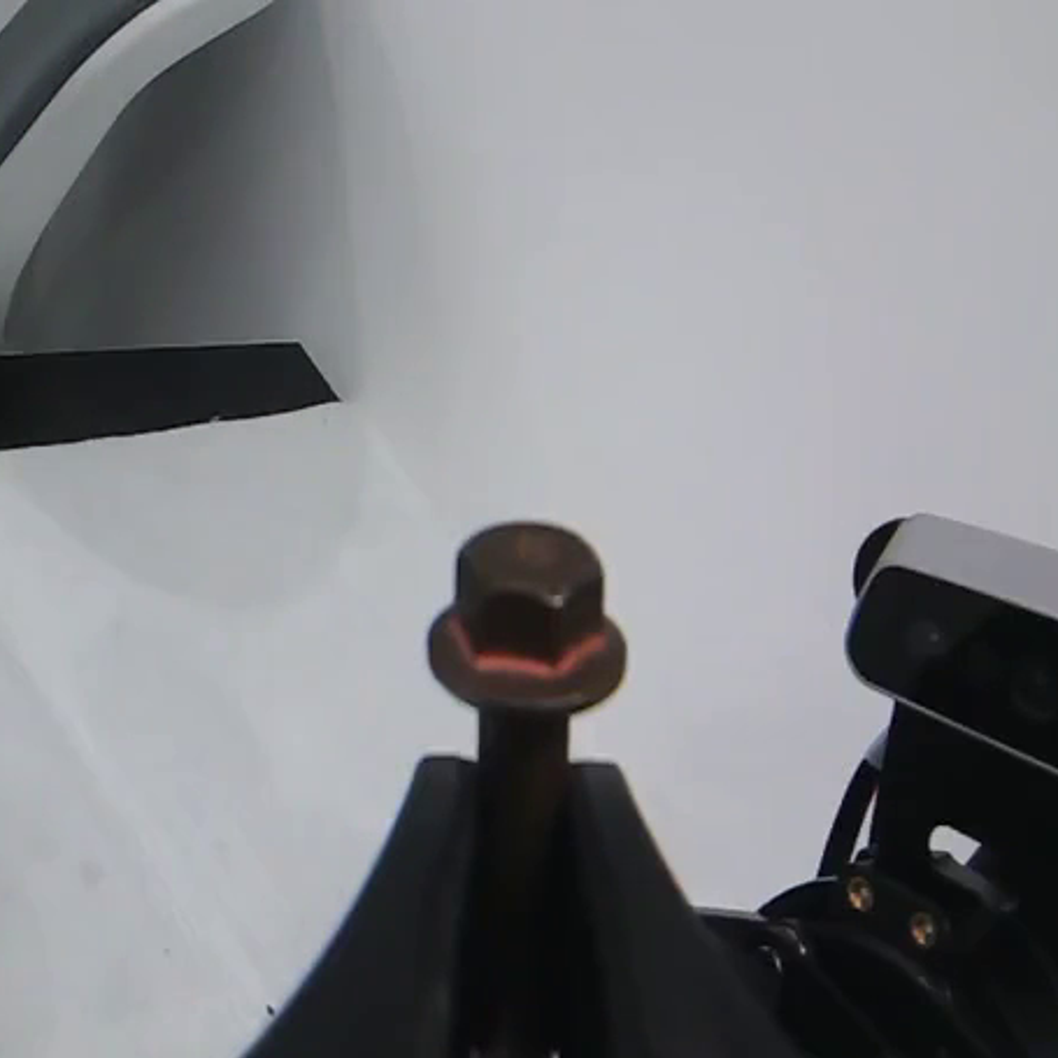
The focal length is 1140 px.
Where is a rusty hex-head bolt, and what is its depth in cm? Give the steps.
Location: (524, 640)
Endpoints: (523, 710), (534, 524)
Size in pixels = √((534 − 523)² + (710 − 524)²) = 186 px
Real size ≈ 1.7 cm
Distance from the camera = focal length × real size ÷ size in pixels = 1140 × 1.7 ÷ 186 = 10.4 cm
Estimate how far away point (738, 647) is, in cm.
52.2
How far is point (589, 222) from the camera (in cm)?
54.0
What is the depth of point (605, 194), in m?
0.534
